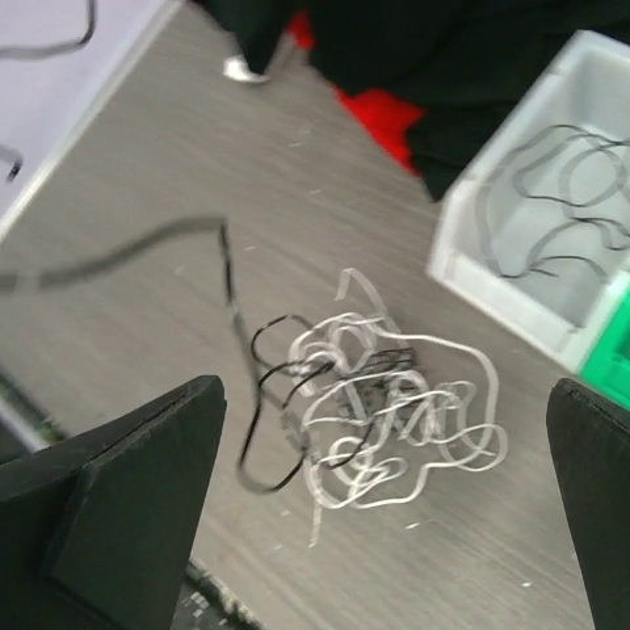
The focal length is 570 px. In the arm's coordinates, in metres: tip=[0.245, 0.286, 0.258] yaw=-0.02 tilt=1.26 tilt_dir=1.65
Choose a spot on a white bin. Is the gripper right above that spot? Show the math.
White bin: at (605, 88)
Going straight down, the gripper lands at: (495, 481)
Gap right in the image: about 0.097 m
Gap up in the image: about 0.245 m
Image right, in the arm's axes = (cos(yaw), sin(yaw)) = (cos(-0.02), sin(-0.02)) = (1.000, -0.020)
Image up, in the arm's axes = (-sin(yaw), cos(yaw)) = (0.020, 1.000)
Move = gap right * image right + gap up * image up = 0.097 * (1.000, -0.020) + 0.245 * (0.020, 1.000) = (0.102, 0.243) m
New position = tip + move = (0.245, 0.286) + (0.102, 0.243) = (0.347, 0.529) m
Length of the move = sqrt(0.102^2 + 0.243^2) = 0.264 m
Lined up (within 0.02 m)? 0.264 >= 0.02, so no
